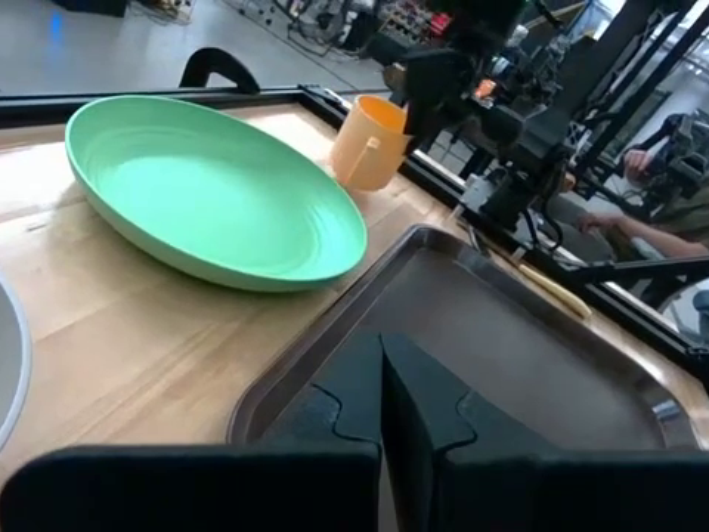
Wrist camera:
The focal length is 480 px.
**Say which is more distant from the camera: the spot at 436,194 or the spot at 169,302.**
spot at 436,194

**Say which is more distant from the camera: the spot at 656,339 or the spot at 124,506.**
spot at 656,339

**Say which is more distant from the camera: the spot at 284,274 or the spot at 102,430.**
spot at 284,274

**For the log: distance between the spot at 169,302 and the spot at 436,194, in mm?**
523

**Camera-to-spot at 430,464 range, in mm?**
64

